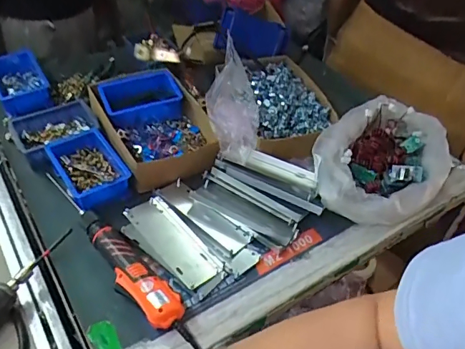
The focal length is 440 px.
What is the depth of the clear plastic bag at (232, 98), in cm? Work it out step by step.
Edge pixels: (228, 32), (243, 164)
Physical size parallel to the image plane ≈ 23.7 cm
Apparent size = √((243 − 228)² + (164 − 32)²) = 133 px
Depth = focal length × physical size / apparent size = 440 × 23.7 / 133 = 78.4 cm
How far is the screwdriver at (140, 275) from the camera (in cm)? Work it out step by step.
Edge pixels: (89, 224), (176, 322)
Physical size parallel to the image plane ≈ 19.2 cm
Apparent size = √((176 − 89)² + (322 − 224)²) = 131 px
Depth = focal length × physical size / apparent size = 440 × 19.2 / 131 = 64.5 cm
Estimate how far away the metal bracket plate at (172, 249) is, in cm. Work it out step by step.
Edge pixels: (137, 205), (203, 283)
Physical size parallel to the image plane ≈ 16.3 cm
Apparent size = √((203 − 137)² + (283 − 205)²) = 102 px
Depth = focal length × physical size / apparent size = 440 × 16.3 / 102 = 70.3 cm
